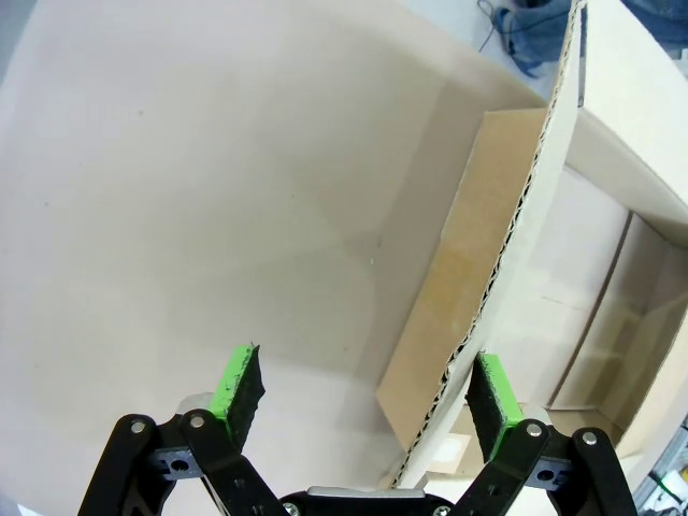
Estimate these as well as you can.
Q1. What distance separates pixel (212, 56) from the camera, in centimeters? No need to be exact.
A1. About 22 cm

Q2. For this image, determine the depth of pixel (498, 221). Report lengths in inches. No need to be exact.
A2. About 9 in

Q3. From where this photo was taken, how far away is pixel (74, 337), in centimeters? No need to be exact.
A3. About 25 cm

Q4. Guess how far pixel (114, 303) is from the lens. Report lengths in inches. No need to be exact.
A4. About 10 in

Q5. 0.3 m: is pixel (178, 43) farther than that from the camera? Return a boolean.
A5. False

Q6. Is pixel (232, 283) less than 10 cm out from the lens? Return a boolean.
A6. False

